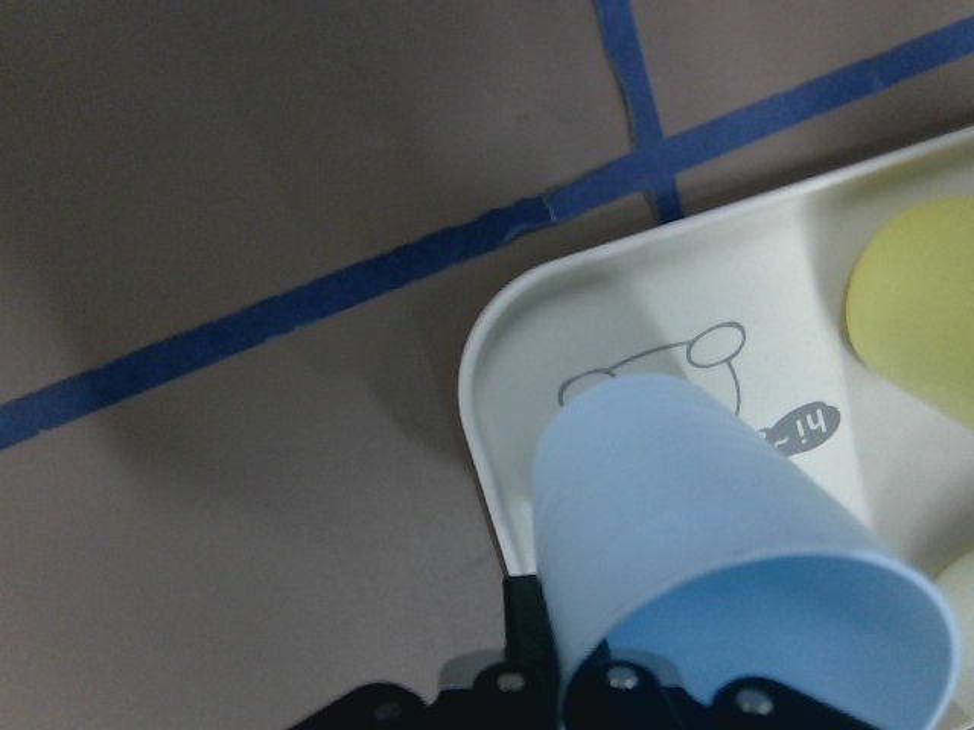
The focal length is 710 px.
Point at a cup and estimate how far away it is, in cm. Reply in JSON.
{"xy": [691, 551], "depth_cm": 12.0}
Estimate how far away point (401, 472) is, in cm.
19.0
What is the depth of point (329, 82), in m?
0.161
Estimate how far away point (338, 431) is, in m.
0.183
